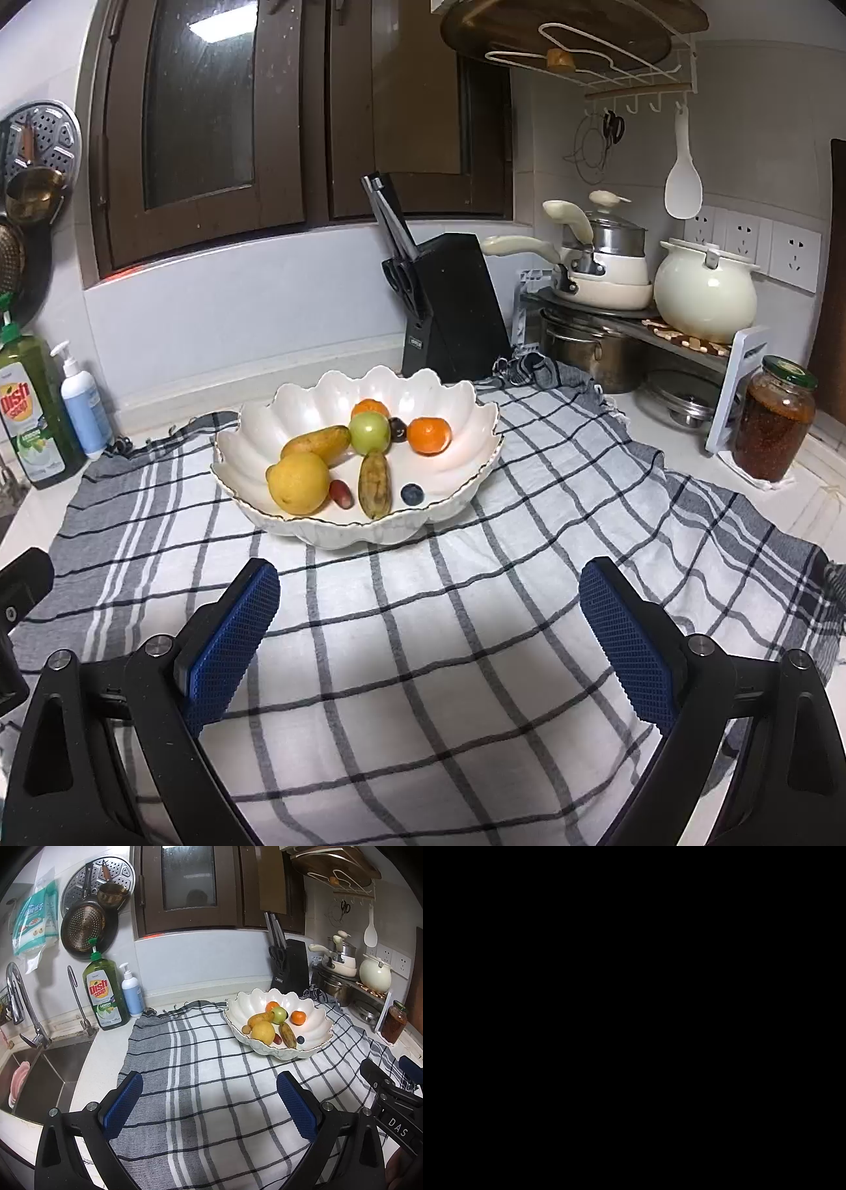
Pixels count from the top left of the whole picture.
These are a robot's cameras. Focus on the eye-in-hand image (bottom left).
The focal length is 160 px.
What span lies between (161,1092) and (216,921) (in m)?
0.558

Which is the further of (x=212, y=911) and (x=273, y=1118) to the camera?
(x=212, y=911)

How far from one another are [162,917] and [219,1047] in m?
0.485

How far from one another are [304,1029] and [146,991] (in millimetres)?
539

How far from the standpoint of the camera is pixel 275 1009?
0.418m

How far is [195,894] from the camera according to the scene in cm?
44.4

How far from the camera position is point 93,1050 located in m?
0.386

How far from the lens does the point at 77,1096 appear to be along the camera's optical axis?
0.834ft

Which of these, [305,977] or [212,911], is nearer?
[212,911]

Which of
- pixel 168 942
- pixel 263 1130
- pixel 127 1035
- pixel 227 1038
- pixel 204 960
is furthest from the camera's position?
pixel 204 960

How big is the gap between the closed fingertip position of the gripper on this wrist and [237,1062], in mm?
222

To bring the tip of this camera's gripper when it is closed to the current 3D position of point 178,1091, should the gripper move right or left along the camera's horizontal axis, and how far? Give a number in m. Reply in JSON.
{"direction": "left", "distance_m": 0.060}

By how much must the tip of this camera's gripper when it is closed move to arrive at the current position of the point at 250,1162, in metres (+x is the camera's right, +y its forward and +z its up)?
(0.059, 0.039, -0.163)

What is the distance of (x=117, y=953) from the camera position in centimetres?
44.5

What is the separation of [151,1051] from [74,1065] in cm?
27.3

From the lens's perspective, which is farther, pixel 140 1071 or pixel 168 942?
pixel 168 942

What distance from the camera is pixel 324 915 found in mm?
505

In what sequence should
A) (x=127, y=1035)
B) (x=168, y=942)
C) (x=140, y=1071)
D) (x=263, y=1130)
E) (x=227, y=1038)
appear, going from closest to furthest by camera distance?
1. (x=263, y=1130)
2. (x=140, y=1071)
3. (x=227, y=1038)
4. (x=127, y=1035)
5. (x=168, y=942)

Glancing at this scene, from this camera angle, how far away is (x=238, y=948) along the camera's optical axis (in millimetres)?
551

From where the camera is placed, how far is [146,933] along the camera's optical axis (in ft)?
1.618

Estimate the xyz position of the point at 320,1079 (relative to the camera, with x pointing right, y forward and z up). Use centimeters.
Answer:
(23.7, 27.3, -11.4)

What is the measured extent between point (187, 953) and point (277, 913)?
0.465m

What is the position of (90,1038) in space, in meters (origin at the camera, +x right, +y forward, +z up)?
(-0.415, 0.456, -0.043)

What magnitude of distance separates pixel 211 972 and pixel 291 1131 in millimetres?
547

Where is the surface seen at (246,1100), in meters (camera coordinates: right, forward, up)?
(0.065, 0.262, -0.133)

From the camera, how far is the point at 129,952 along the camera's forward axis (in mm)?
459

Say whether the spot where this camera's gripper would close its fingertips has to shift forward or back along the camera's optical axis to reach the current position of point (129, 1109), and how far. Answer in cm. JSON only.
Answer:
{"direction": "back", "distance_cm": 5.1}
